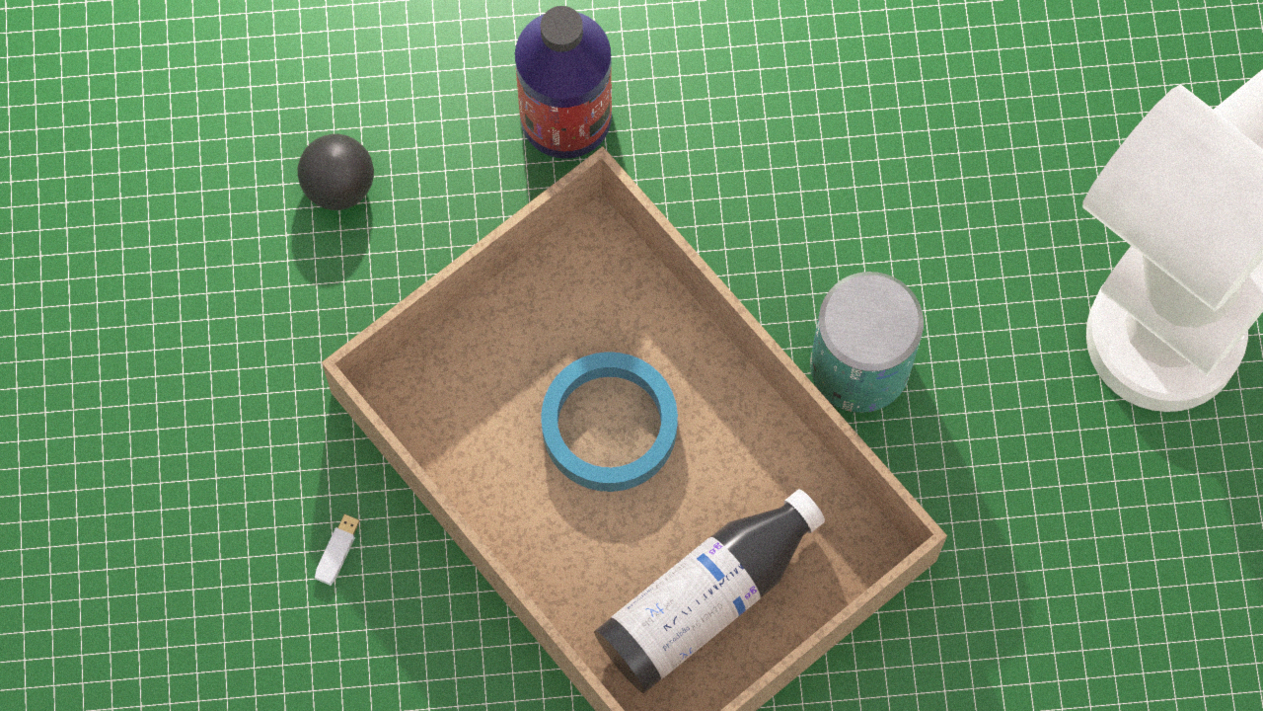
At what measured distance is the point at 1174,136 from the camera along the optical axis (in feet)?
5.297

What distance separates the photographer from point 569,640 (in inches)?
82.97

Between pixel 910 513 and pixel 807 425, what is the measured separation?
0.396 feet

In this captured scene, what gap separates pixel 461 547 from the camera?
212.4 cm

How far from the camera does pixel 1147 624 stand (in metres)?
2.115

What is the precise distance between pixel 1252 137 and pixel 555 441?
659mm

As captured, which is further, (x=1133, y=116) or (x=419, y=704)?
(x=1133, y=116)

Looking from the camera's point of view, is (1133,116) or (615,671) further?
(1133,116)

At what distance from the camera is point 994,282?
219.4 centimetres

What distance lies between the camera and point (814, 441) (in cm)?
215.3

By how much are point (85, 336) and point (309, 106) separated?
24.4 cm

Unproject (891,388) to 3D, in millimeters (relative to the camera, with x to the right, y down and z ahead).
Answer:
(188, 24, 2118)

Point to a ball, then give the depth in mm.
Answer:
[335, 172], 2161 mm

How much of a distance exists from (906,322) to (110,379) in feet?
1.933

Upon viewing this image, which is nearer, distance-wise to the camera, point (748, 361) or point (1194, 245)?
point (1194, 245)

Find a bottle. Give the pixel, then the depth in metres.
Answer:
(705, 592), 2.061 metres

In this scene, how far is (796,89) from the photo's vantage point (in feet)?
7.354

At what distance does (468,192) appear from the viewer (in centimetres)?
221.5

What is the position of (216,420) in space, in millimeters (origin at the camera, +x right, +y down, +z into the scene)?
(-305, 48, 2160)
